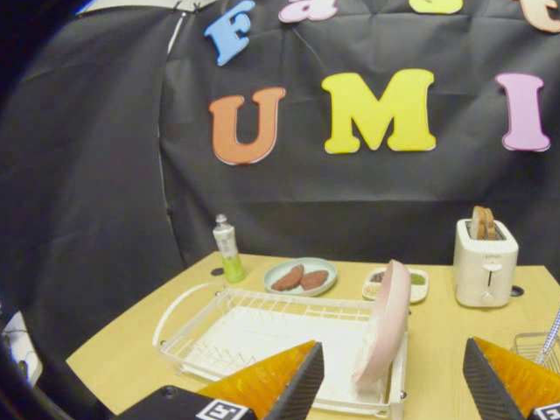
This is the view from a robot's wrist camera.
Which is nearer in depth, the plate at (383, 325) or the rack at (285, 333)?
The plate.
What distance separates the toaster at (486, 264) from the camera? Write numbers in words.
Forty-two centimetres.
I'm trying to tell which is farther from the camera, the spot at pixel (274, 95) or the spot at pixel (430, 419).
The spot at pixel (274, 95).
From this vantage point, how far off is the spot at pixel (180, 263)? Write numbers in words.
One hundred thirty centimetres.
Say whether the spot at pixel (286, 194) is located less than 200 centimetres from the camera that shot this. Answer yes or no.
Yes.
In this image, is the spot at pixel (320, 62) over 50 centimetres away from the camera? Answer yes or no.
Yes.
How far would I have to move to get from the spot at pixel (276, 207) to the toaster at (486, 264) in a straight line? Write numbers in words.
Seventy-one centimetres.
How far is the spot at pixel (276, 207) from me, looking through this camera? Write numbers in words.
One hundred centimetres.
